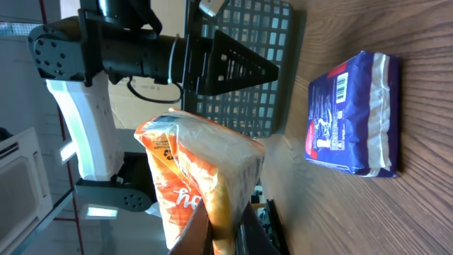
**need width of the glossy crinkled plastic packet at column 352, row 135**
112 mm.

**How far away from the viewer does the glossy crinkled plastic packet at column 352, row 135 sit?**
236 mm.

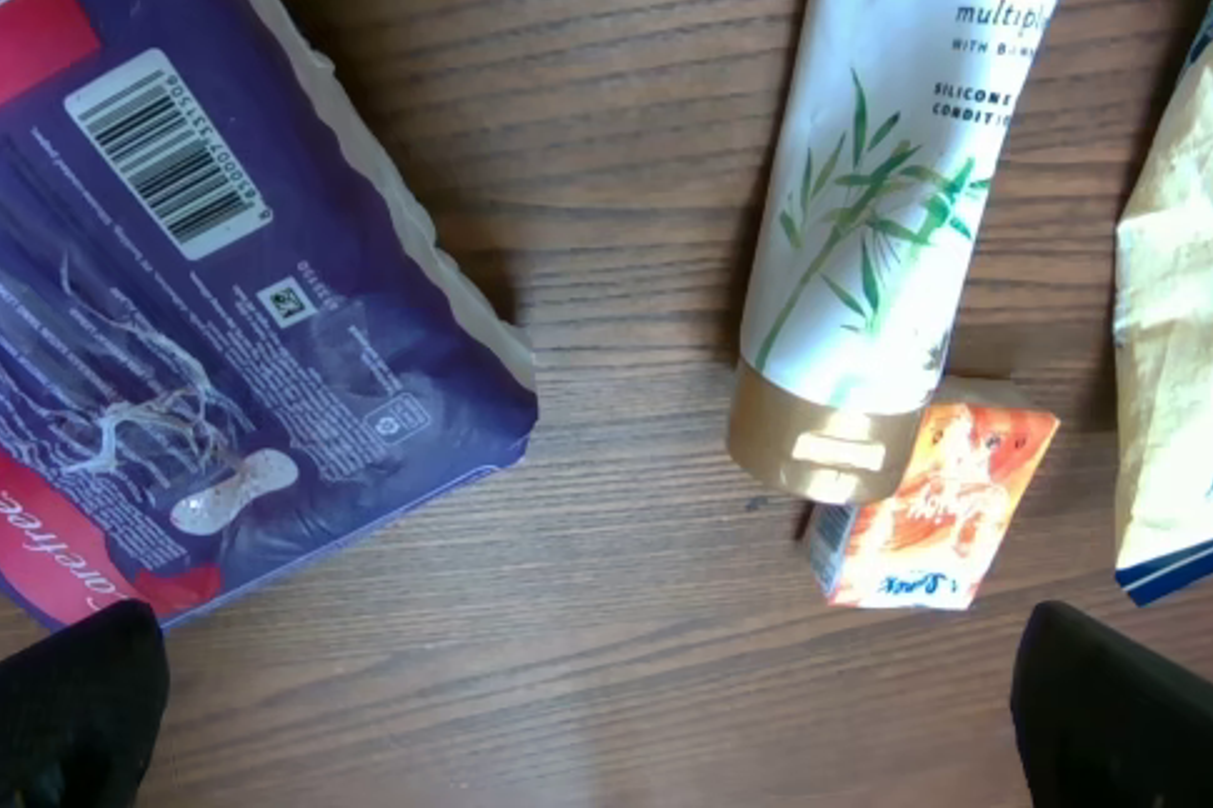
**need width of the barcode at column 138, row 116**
18 mm.

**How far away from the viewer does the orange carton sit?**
246 mm.

